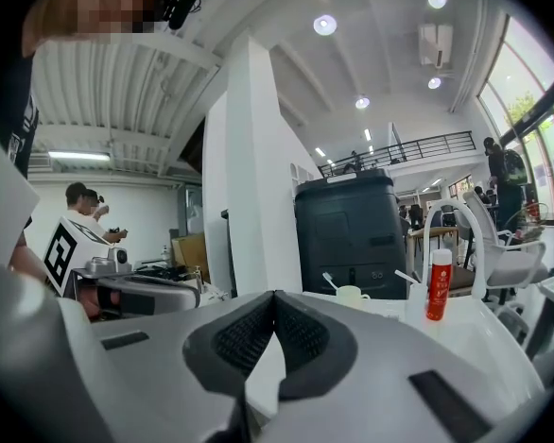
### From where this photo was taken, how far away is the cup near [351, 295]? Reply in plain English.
In this image, the depth of the cup near [351, 295] is roughly 41.4 centimetres.

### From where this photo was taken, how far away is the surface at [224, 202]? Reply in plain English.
In this image, the depth of the surface at [224, 202] is roughly 145.8 centimetres.

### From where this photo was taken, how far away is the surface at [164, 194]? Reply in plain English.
In this image, the depth of the surface at [164, 194] is roughly 310.6 centimetres.

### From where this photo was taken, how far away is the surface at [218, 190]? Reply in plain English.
In this image, the depth of the surface at [218, 190] is roughly 143.3 centimetres.

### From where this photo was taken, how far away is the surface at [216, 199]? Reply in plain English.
In this image, the depth of the surface at [216, 199] is roughly 139.8 centimetres.

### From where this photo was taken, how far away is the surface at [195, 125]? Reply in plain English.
In this image, the depth of the surface at [195, 125] is roughly 159.3 centimetres.

